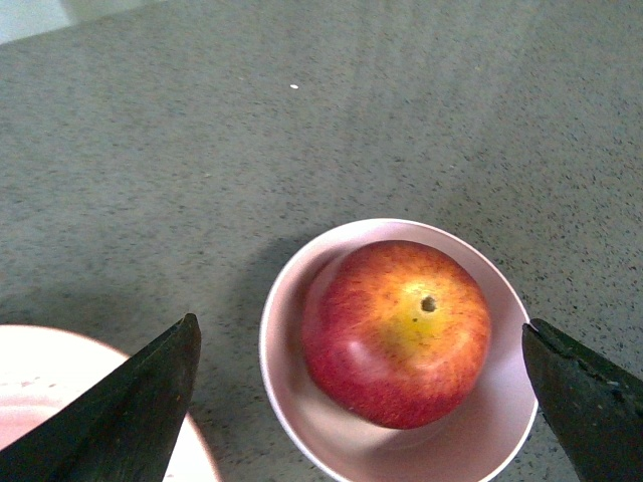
To grasp the apple, what opening width is needed? (Unit: centimeters) Roughly is fine.
=> 8
Estimate the distance from the camera to the bowl at (472, 442). (Unit: centimeters) Roughly is fine.
=> 16
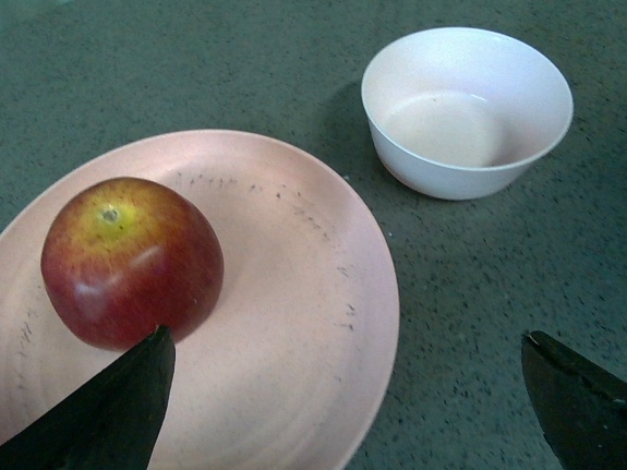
To grasp the bowl at (467, 105), what opening width is needed? (Unit: centimeters) Roughly is fine.
=> 12
Estimate the distance from the camera to the bowl at (467, 105). (Unit: centimeters) Roughly is fine.
=> 30
